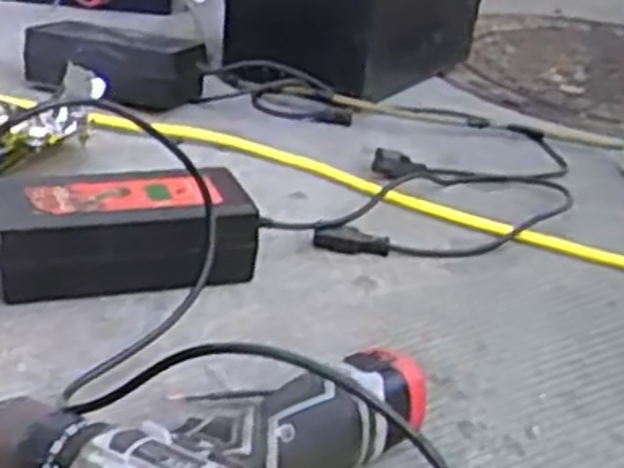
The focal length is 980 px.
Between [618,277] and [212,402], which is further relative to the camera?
[618,277]

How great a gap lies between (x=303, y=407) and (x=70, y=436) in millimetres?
120

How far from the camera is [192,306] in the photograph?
25.39 inches

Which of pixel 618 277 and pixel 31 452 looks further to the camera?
pixel 618 277

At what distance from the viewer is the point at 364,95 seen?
103.2cm

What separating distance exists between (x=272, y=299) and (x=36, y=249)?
16.7cm

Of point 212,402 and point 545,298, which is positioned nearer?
point 212,402

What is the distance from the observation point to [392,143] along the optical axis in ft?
3.081

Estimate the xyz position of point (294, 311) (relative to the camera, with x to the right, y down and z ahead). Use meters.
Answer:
(-0.012, 0.054, 0.681)

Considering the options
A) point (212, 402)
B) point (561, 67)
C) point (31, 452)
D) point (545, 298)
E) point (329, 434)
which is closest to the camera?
point (31, 452)

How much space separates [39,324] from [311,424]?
0.218 meters

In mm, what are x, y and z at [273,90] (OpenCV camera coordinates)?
(-40, -150, 1042)

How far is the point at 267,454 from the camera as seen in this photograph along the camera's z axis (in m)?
0.479

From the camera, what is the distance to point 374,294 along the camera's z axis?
0.713 meters

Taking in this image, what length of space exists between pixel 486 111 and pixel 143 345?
0.619 metres

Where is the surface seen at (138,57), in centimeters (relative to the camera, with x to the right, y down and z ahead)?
(-16.5, -16.7, 94.4)

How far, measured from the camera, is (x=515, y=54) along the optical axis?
1.319 metres

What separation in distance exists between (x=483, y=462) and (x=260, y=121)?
0.562 meters

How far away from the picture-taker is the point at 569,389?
2.022 ft

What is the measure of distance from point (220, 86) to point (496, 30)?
506 mm

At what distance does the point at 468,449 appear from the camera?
0.572 meters

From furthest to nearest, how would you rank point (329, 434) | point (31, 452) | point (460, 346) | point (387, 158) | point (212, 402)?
point (387, 158), point (460, 346), point (212, 402), point (329, 434), point (31, 452)

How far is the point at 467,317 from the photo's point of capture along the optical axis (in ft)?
2.254
